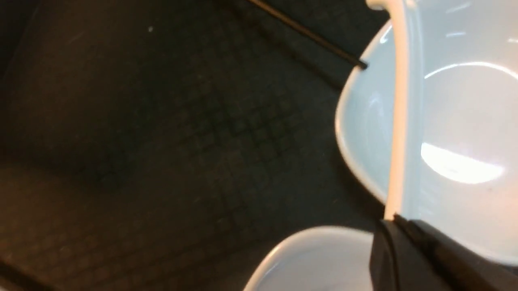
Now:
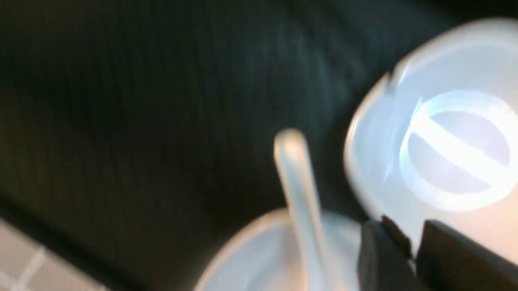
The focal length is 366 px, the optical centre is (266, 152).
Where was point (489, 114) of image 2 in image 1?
[502, 70]
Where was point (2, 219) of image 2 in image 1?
out of view
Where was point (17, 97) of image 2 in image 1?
[47, 171]
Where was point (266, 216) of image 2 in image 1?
[290, 235]
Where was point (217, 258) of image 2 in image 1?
out of view
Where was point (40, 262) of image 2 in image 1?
out of view
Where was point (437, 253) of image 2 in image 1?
on the gripper
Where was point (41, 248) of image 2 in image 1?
out of view
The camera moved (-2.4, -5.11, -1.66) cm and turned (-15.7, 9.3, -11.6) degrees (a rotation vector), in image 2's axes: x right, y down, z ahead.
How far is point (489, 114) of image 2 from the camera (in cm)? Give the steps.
Match in image 1: (502, 70)
Lens distortion: small
Corrected for the turn = (502, 70) rotated by (15.7, -9.3, 11.6) degrees = (462, 14)
Shift in y = 14 - 114 = -100 px
Pixels from centre = 14 - 152 = -138 px
Depth = (focal length * move down - pixels from centre * move ahead) / shift = (366 * (-5.11) - (-138) * (-1.66)) / (-100) = (-1870.26 - 229.08) / (-100) = -2099.34 / (-100) = 21.0 cm
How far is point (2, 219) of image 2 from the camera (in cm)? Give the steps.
Match in image 1: out of view, so can't triangulate
Depth by eye ≈ 23.6 cm
